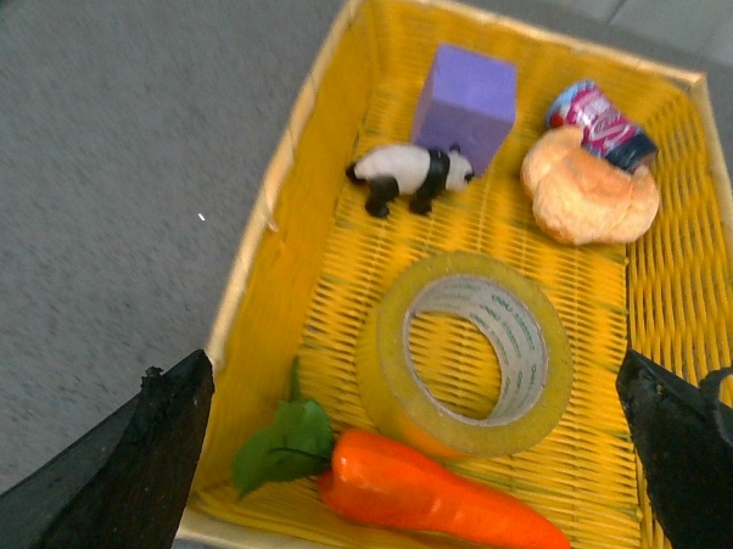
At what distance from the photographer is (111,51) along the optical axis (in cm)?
37.8

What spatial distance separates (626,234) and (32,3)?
0.486m

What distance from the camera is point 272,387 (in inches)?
10.00

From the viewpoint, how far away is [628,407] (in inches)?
3.79

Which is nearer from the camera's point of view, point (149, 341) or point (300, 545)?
point (300, 545)

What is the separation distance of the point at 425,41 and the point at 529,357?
265mm

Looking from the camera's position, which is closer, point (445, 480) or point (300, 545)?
point (300, 545)

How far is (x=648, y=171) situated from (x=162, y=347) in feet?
1.142

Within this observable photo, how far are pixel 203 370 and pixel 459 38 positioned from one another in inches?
14.63

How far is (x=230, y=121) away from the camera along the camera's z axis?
364 millimetres

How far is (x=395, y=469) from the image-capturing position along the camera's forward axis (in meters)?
0.230

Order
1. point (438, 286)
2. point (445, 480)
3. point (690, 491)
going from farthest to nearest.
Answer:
1. point (438, 286)
2. point (445, 480)
3. point (690, 491)

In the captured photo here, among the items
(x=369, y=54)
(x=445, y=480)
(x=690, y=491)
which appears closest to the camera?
(x=690, y=491)

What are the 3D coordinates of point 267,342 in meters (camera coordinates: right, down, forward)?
(-0.051, 0.035, 0.251)

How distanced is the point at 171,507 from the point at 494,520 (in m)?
0.202

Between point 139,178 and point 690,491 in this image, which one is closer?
point 690,491

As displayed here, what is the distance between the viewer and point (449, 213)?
1.155ft

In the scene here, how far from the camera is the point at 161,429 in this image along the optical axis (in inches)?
3.04

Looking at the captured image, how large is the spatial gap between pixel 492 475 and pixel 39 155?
354 millimetres

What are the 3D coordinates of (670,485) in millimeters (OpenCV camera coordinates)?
(53, 37, 84)

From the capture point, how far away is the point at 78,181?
12.61 inches

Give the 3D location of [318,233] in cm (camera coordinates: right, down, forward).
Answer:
(-3.0, -2.6, 30.9)

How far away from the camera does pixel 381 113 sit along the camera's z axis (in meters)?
0.386
